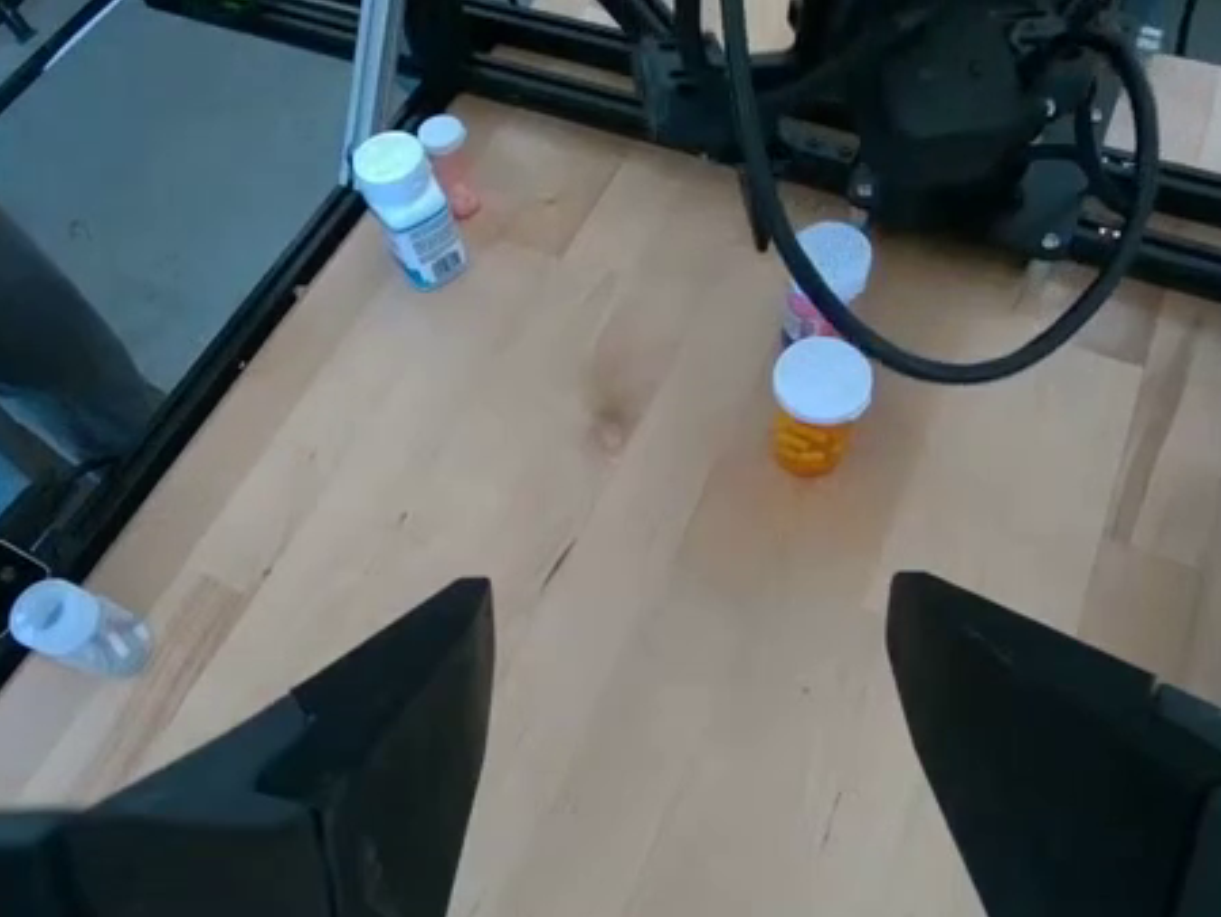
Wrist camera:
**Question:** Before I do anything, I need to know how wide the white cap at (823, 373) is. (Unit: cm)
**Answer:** 4.4 cm.

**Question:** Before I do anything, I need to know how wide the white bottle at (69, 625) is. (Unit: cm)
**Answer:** 3.1 cm.

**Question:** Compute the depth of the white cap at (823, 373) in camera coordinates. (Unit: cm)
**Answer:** 40.5 cm.

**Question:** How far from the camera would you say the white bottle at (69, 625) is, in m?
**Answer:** 0.388 m.

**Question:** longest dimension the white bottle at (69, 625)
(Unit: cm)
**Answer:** 7.0 cm.

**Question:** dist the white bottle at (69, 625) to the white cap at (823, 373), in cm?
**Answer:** 36.0 cm.

